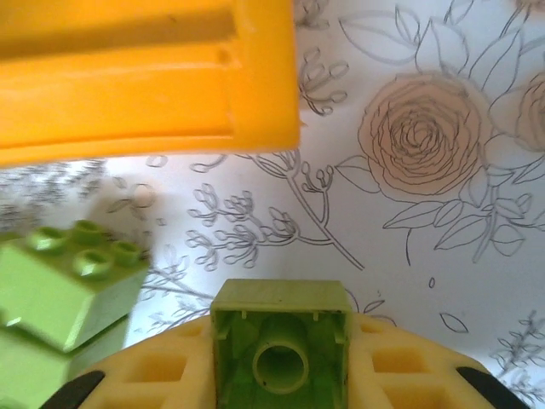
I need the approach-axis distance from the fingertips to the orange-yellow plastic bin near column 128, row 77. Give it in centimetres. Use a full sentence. The orange-yellow plastic bin near column 128, row 77 lies ahead of the gripper tips, along the gripper axis, by 0.7 cm.
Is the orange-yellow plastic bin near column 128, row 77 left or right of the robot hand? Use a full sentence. Relative to the end effector, the orange-yellow plastic bin near column 128, row 77 falls on the left.
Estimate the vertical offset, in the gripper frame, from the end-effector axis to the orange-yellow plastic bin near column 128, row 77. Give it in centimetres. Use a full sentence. The gripper-frame vertical offset from the gripper line to the orange-yellow plastic bin near column 128, row 77 comes out to 6.6 cm up.
